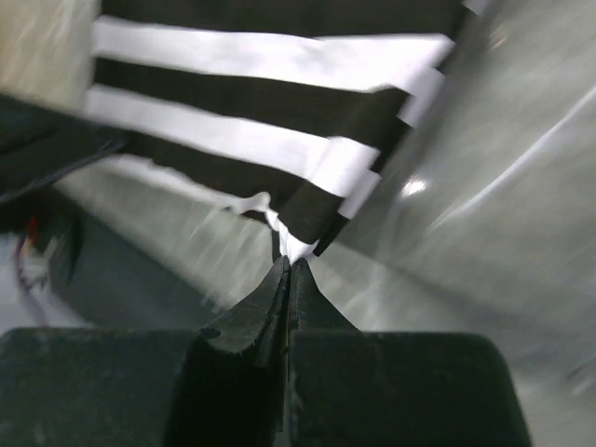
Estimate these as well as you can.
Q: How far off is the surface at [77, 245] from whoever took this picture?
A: 32.2cm
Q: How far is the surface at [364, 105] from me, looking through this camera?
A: 14.7cm
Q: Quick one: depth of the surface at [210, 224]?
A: 23.1cm
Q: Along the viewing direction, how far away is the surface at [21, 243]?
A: 36.6cm
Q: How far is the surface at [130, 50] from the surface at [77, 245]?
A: 18.9cm
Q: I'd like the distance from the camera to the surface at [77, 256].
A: 32.6cm
